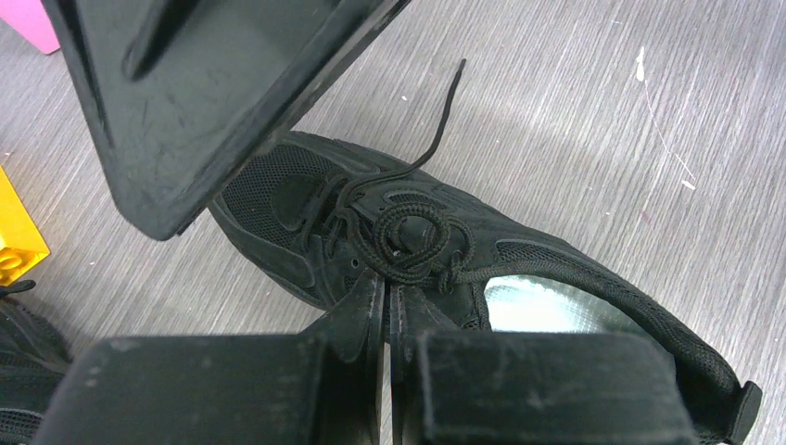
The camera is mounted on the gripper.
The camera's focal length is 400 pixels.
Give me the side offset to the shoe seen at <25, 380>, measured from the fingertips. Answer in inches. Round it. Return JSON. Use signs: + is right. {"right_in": -7}
